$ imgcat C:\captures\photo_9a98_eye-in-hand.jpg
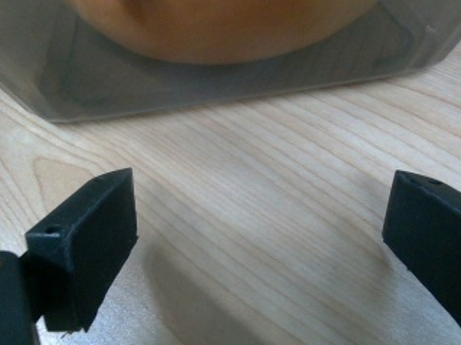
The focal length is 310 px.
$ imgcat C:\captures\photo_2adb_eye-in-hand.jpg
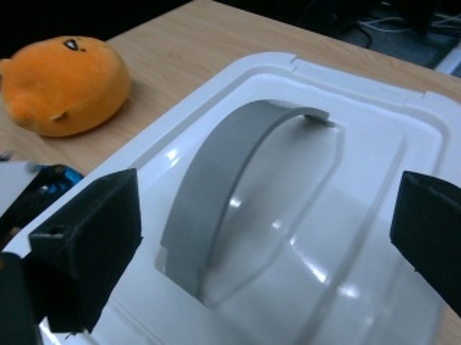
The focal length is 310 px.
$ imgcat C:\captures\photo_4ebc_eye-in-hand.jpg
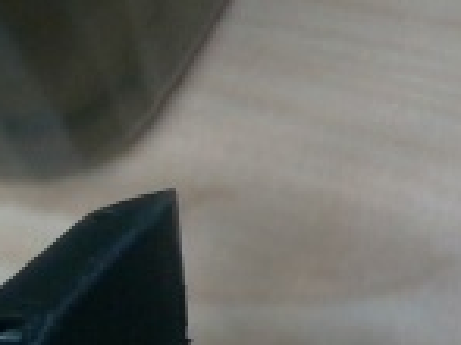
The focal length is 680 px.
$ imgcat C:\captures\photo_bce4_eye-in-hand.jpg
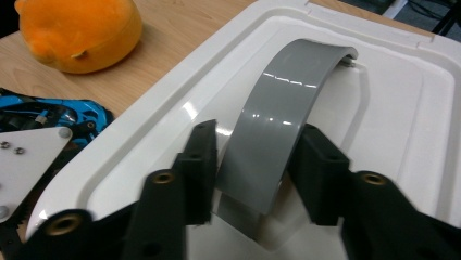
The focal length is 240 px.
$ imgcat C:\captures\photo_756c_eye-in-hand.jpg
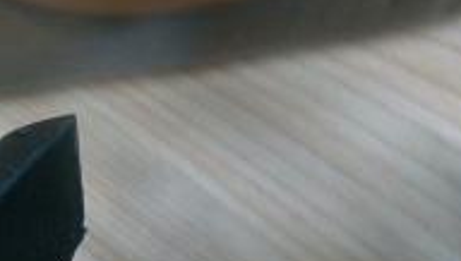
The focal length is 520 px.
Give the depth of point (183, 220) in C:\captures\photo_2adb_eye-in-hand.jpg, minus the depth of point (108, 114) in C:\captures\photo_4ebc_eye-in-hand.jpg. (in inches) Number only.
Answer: -1.0
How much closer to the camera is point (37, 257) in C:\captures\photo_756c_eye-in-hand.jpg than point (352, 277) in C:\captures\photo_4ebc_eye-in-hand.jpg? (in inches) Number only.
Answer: 2.2
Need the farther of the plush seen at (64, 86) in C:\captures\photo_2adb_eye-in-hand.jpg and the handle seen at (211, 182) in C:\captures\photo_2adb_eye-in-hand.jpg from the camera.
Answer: plush
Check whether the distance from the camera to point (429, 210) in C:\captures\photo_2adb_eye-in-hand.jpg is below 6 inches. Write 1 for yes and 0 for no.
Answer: 1
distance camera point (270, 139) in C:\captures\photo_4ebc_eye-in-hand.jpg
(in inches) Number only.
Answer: 6.1
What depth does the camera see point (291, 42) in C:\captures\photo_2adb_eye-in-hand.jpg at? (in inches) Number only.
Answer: 20.4
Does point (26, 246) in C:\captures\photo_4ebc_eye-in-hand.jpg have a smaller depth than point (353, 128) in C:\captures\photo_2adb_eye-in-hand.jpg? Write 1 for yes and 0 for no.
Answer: 1
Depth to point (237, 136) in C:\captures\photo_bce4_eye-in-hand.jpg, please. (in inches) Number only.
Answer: 4.0
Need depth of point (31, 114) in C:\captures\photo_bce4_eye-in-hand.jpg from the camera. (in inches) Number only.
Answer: 10.0
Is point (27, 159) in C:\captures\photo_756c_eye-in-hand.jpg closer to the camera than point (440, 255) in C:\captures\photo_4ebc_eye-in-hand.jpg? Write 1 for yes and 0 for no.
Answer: 1
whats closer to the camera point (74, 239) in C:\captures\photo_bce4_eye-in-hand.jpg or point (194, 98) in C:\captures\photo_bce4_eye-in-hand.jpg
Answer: point (74, 239) in C:\captures\photo_bce4_eye-in-hand.jpg
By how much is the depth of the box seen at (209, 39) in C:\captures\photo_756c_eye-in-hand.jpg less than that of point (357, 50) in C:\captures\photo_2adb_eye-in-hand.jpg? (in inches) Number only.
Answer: 13.0
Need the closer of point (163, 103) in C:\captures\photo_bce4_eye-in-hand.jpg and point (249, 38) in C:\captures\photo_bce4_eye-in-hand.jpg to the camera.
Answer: point (163, 103) in C:\captures\photo_bce4_eye-in-hand.jpg
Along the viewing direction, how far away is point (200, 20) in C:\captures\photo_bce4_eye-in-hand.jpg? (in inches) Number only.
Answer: 16.2
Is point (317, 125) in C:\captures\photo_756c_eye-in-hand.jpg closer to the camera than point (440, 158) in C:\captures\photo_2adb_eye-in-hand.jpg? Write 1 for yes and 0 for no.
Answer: 1
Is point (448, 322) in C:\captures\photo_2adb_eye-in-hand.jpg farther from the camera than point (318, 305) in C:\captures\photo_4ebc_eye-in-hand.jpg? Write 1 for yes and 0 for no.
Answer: 1
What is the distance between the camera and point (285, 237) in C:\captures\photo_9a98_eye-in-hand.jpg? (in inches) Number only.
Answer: 4.2
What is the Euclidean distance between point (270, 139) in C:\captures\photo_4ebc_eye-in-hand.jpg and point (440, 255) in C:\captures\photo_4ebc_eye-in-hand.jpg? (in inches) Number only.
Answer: 1.8
